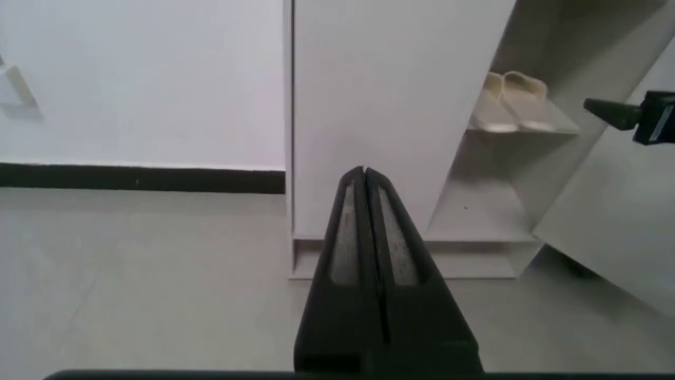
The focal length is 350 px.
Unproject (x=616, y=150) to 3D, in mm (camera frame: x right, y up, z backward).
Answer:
(352, 53, -423)

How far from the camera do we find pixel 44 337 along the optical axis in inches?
19.85

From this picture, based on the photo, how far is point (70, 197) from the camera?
68.1cm

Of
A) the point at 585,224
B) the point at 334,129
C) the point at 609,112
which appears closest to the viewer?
the point at 609,112

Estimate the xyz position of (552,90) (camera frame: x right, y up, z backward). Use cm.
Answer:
(34.4, 16.2, -53.7)

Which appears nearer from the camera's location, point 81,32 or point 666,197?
point 666,197

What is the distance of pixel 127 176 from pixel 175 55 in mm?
280

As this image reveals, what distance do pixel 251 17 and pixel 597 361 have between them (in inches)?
30.47

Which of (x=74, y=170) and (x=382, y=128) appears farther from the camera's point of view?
(x=74, y=170)

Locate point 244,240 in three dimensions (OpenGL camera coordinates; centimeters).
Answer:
(-17.1, -8.9, -65.2)

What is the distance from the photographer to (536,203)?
560 mm

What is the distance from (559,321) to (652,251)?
0.21m

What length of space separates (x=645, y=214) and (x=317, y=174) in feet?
1.39

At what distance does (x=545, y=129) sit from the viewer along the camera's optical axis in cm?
46.3

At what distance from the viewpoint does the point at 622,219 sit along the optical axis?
45.3cm

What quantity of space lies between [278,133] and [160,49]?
234mm

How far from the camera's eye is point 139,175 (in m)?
0.69

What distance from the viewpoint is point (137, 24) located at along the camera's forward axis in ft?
1.71

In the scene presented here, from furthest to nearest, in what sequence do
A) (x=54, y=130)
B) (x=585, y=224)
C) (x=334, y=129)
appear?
(x=54, y=130)
(x=585, y=224)
(x=334, y=129)

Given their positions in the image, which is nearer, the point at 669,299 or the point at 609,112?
the point at 609,112

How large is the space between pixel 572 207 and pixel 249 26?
550 millimetres

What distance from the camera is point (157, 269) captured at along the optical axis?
0.59 meters

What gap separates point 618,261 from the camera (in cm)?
47.8
